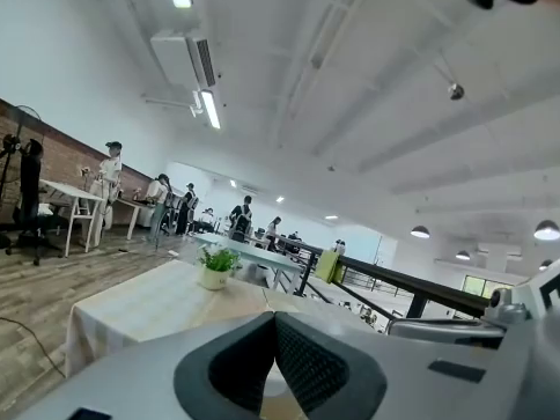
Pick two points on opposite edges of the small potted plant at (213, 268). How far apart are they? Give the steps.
True size ≈ 11.7 cm
Edge pixels: (202, 268), (232, 270)
Apparent size = sqrt((232 - 202)^2 + (270 - 268)^2) = 30 px
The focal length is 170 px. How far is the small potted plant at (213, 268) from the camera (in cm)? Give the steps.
Distance = focal length * true size / apparent size = 170 * 11.7 / 30 = 66.3 cm
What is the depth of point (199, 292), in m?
0.58
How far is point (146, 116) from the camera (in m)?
2.79
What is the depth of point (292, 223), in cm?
498.6
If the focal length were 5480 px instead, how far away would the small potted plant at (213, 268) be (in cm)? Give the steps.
Distance = focal length * true size / apparent size = 5480 * 11.7 / 30 = 2137.2 cm
